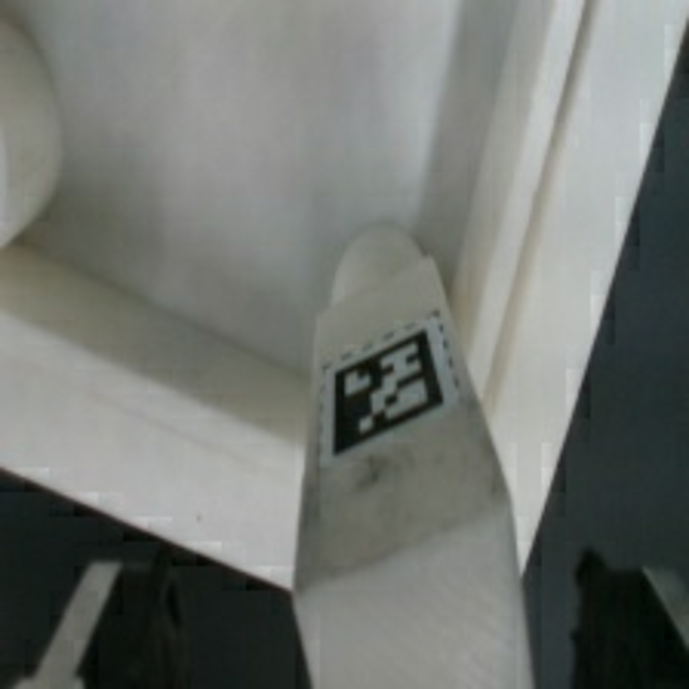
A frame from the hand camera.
leg pixel:
(395, 432)
